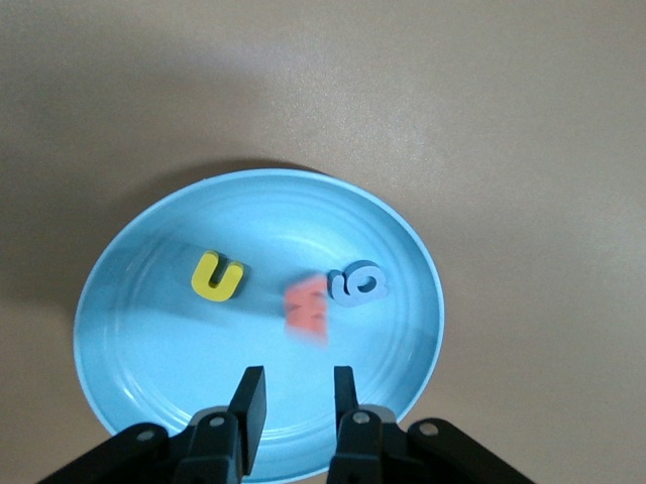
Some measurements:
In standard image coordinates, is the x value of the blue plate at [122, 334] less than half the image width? yes
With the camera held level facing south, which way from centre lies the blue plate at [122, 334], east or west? east
